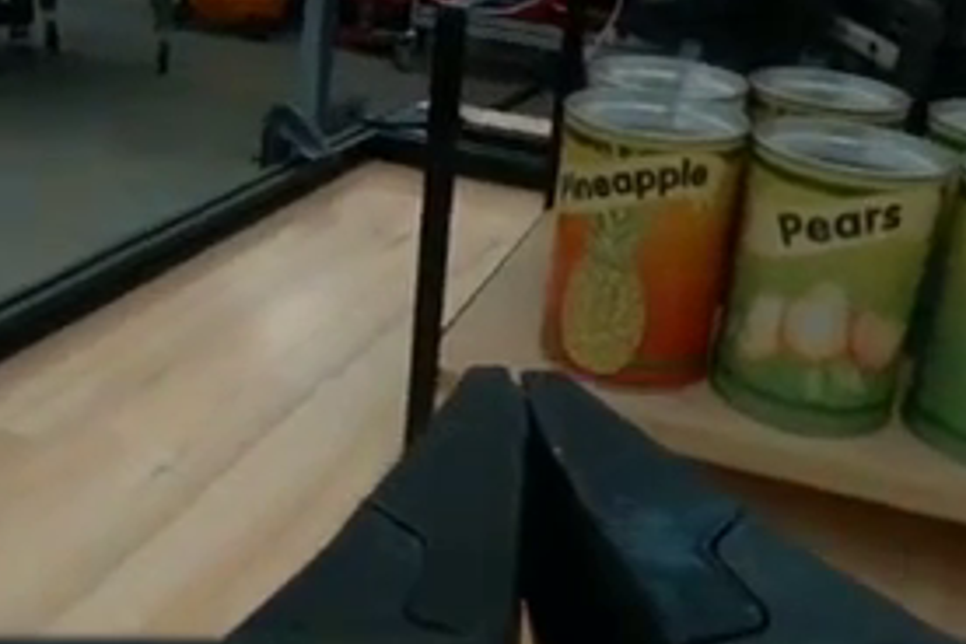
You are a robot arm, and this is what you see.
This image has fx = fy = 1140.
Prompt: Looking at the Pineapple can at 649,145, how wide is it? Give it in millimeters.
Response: The Pineapple can at 649,145 has a width of 64 mm.

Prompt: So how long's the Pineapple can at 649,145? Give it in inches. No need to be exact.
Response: The physical length of the Pineapple can at 649,145 comes to roughly 4 in.

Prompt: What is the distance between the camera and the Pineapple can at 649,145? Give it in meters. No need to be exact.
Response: In camera coordinates, the Pineapple can at 649,145 has a depth of 0.40 m.

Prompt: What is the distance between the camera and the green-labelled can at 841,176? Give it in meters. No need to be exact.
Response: From the viewpoint of this photo, the green-labelled can at 841,176 is 0.38 m away.

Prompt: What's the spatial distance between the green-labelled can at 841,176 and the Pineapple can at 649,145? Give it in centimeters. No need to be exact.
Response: The green-labelled can at 841,176 and the Pineapple can at 649,145 sit about 7 cm from each other.

